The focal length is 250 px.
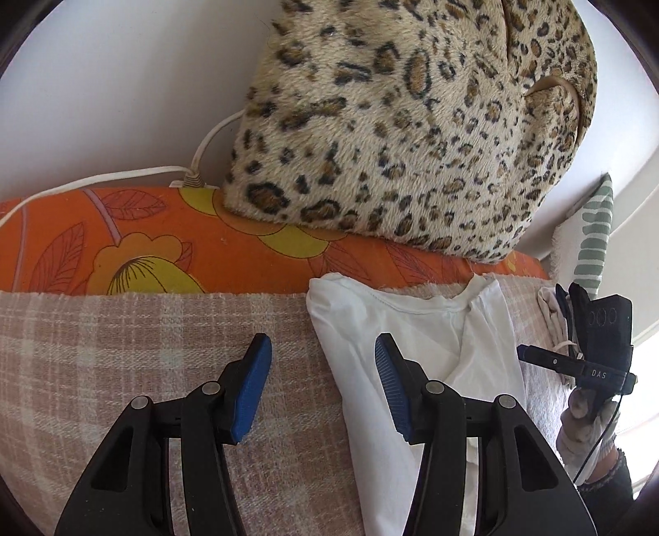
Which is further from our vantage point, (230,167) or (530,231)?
(530,231)

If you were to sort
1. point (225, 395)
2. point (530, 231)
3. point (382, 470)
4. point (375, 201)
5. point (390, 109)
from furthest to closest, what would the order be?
point (530, 231), point (375, 201), point (390, 109), point (382, 470), point (225, 395)

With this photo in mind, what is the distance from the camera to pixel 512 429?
4.8cm

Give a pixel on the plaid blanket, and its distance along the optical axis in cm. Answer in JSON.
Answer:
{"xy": [124, 350], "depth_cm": 8.9}

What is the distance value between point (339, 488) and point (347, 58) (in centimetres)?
22.9

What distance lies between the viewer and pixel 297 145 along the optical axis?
0.131 m

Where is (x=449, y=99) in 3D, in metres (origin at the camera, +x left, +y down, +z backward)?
(-0.084, -0.116, -0.126)

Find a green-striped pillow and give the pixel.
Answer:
(592, 244)

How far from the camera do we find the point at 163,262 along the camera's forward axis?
4.88 inches

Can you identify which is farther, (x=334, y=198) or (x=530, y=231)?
(x=530, y=231)

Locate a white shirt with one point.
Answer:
[416,355]

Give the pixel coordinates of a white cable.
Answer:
(124, 175)

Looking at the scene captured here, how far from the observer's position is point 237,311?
0.126 meters

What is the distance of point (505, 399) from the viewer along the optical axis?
0.062 m

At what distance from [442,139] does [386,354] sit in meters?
0.151

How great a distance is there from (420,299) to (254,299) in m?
0.120

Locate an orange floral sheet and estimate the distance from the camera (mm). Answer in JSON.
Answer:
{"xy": [143, 244], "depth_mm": 123}

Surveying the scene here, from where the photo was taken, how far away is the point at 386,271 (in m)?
0.196

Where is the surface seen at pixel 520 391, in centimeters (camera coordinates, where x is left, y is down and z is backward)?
(-20.1, 12.1, -18.1)

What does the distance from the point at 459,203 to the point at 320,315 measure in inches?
6.52

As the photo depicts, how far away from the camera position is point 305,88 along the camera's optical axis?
109 millimetres

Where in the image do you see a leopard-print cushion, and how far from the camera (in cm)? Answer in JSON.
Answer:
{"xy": [411, 123], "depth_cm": 13.8}

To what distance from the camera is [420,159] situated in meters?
0.159
